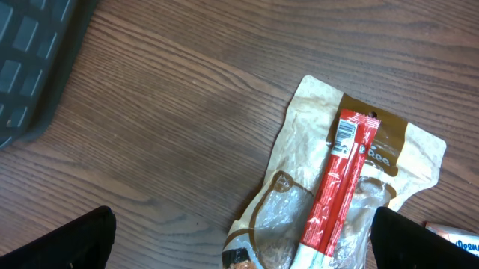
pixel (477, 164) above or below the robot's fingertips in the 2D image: above
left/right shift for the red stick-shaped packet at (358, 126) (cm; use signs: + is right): 10.3
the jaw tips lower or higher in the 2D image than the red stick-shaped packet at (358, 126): lower
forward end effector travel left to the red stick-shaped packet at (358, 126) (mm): 123
